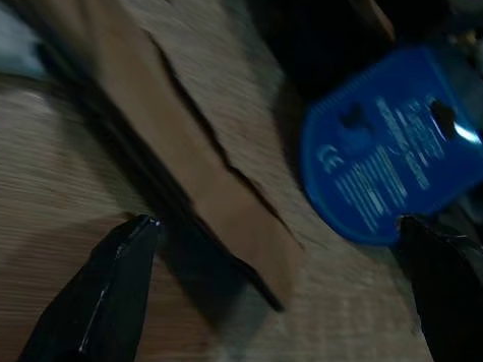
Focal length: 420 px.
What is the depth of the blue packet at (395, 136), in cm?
17.6
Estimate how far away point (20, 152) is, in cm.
9.5
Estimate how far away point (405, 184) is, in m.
0.168
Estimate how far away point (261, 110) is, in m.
0.154
